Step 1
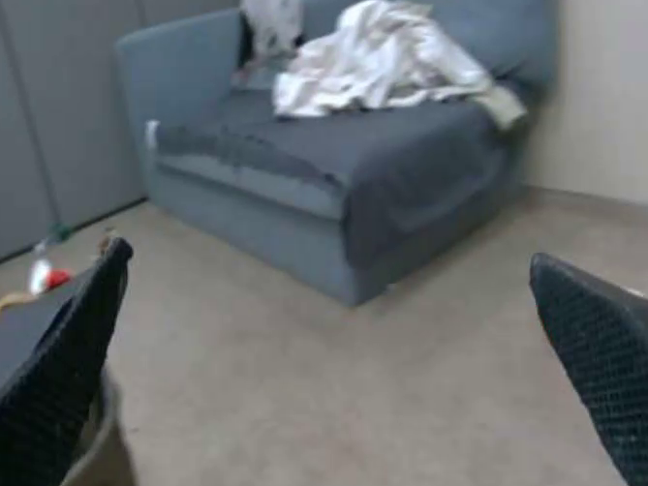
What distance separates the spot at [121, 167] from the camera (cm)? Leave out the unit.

197.5

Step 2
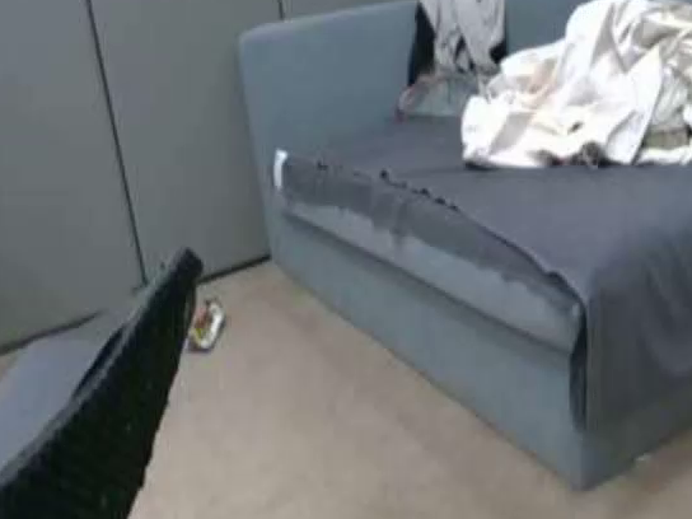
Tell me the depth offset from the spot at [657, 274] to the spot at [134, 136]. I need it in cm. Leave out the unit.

102.9

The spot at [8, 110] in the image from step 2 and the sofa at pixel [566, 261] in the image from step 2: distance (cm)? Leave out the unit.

146.9

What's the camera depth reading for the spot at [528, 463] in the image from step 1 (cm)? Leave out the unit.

70.5

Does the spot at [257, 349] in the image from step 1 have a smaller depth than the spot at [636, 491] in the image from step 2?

No

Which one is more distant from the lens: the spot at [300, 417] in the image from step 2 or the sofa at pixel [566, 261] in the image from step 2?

spot at [300, 417] in the image from step 2

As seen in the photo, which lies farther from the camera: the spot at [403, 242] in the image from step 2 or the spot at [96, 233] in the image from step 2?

spot at [96, 233] in the image from step 2

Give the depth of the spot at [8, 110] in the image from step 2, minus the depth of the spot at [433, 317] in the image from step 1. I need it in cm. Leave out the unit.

62.0

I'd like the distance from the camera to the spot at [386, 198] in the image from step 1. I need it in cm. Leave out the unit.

104.7

